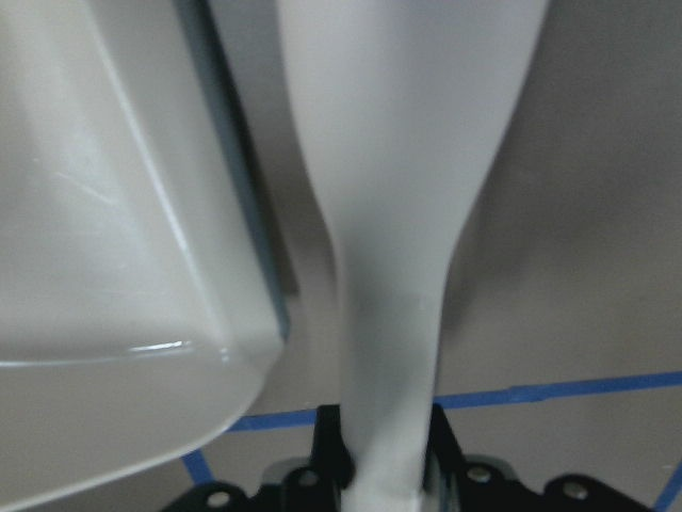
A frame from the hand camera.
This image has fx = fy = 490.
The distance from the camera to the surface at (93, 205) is 13.7 cm.
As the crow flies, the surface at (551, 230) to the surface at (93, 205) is 13.6 cm.
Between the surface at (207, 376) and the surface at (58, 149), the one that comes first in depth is the surface at (58, 149).
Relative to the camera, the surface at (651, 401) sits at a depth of 21.4 cm.
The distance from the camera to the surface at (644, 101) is 13.0 cm.
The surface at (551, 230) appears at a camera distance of 15.4 cm.
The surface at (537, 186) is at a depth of 14.3 cm.
